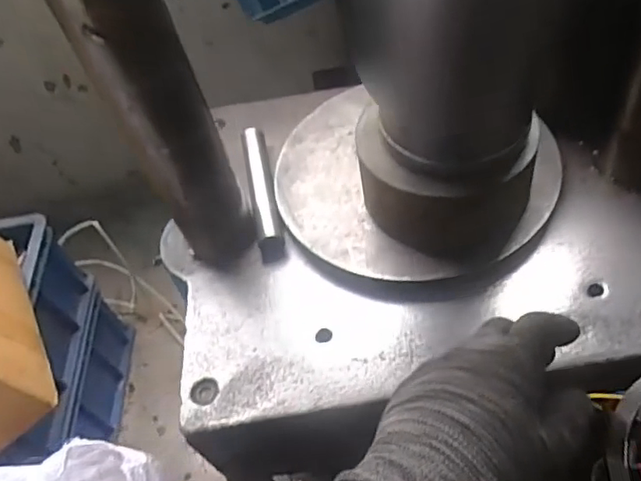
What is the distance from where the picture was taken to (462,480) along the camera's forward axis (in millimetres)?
242

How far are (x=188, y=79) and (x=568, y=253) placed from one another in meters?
0.332

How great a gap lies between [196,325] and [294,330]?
0.278ft

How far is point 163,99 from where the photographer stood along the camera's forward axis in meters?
0.417

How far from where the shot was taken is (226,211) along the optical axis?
1.684 ft

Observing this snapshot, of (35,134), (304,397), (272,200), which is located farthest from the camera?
(35,134)

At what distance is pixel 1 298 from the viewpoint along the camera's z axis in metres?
0.669

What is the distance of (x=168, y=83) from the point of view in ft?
1.355

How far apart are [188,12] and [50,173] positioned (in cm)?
46.0

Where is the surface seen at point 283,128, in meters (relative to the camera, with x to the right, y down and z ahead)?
(-0.037, -0.120, 0.635)

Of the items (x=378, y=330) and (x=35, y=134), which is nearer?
(x=378, y=330)

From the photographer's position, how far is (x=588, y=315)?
1.424 feet

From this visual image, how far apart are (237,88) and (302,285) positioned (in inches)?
26.42

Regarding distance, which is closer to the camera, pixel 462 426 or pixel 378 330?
pixel 462 426

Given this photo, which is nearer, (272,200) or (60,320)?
(272,200)

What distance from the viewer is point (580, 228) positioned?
18.96 inches

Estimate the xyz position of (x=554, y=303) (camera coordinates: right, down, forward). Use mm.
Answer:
(191, 51, 446)

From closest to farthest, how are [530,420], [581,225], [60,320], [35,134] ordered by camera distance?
[530,420]
[581,225]
[60,320]
[35,134]

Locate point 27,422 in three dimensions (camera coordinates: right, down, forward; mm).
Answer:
(-296, 188, 612)

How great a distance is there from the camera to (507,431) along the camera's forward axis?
25.2 centimetres

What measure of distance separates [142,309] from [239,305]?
24.74 inches

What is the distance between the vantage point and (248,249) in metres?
0.530

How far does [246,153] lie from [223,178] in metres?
0.102
